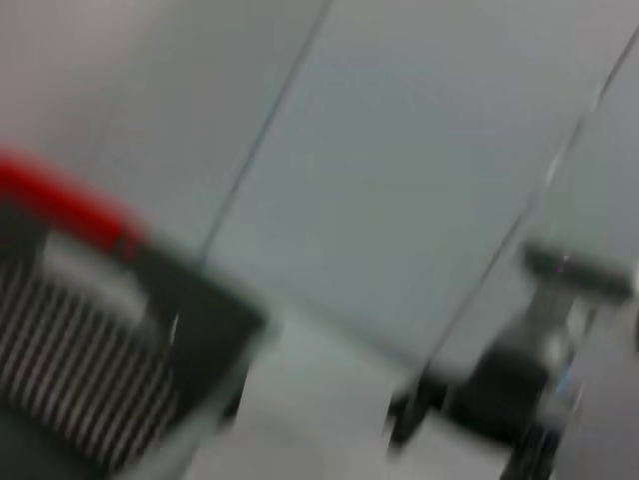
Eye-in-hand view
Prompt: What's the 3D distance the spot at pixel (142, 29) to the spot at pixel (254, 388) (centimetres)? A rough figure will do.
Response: about 36 centimetres

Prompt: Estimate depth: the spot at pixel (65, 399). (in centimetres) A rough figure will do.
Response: about 42 centimetres

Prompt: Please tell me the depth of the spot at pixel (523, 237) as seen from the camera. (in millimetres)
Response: about 837 millimetres

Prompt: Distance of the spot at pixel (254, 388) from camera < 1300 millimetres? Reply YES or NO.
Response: YES

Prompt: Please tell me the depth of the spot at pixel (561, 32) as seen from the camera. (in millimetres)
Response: about 776 millimetres

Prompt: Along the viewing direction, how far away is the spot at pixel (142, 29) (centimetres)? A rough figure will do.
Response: about 52 centimetres

